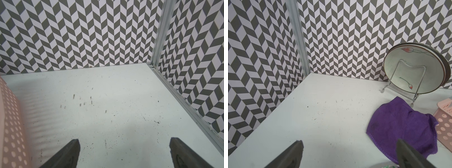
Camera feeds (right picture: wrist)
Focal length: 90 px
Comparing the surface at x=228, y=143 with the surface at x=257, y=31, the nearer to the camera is the surface at x=228, y=143.
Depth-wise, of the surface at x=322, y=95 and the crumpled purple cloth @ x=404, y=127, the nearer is the crumpled purple cloth @ x=404, y=127.
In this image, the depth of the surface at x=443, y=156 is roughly 22.0 centimeters.
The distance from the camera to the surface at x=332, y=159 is 21.3 centimeters.
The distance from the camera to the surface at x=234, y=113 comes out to 25.2 centimeters.
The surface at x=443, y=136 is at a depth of 23.6 centimeters.
